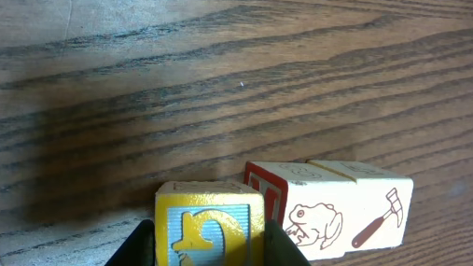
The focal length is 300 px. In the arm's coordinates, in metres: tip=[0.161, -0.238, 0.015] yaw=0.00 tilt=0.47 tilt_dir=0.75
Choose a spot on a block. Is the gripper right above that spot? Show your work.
Block: pixel (209, 213)
Spot straight below the gripper: (200, 237)
Error right in the image: about -0.003 m
Error up in the image: about 0.015 m
Image right, in the arm's axes = (cos(yaw), sin(yaw)) = (cos(0.00), sin(0.00)) = (1.000, 0.000)
Image up, in the arm's axes = (-sin(yaw), cos(yaw)) = (0.000, 1.000)
Move = error right * image right + error up * image up = -0.003 * (1.000, 0.000) + 0.015 * (0.000, 1.000) = (-0.003, 0.015) m
New position = tip + move = (0.161, -0.238) + (-0.003, 0.015) = (0.158, -0.223) m
Length of the move = sqrt((-0.003)^2 + 0.015^2) = 0.015 m
Lined up (within 0.02 m)? 0.015 < 0.02, so yes
